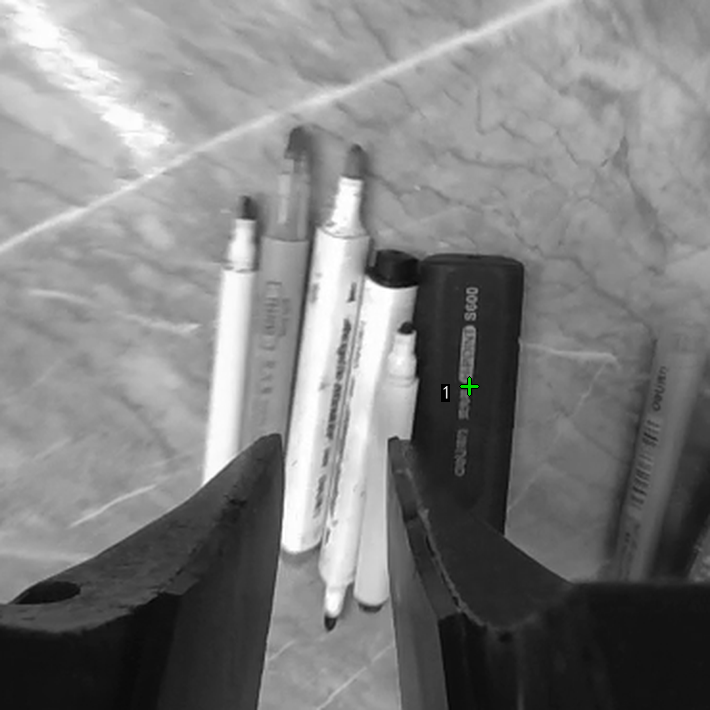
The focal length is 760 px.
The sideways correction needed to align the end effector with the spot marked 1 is 3.2 cm right.
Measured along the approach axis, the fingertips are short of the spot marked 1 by 3.0 cm.
